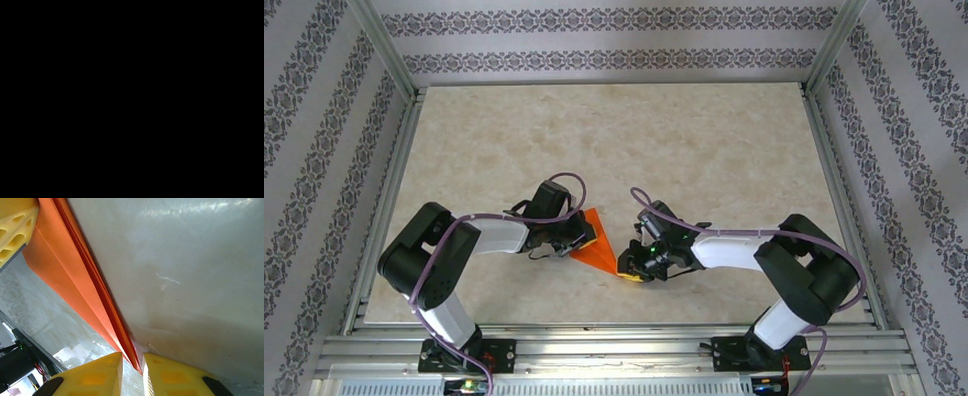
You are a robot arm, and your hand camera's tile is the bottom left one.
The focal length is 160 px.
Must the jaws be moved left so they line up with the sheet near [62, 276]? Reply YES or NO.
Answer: YES.
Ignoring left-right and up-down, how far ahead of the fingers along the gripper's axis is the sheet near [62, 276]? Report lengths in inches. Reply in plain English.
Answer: In the pointing direction, the distance still to close between the jaws and the sheet near [62, 276] is 1.5 inches.
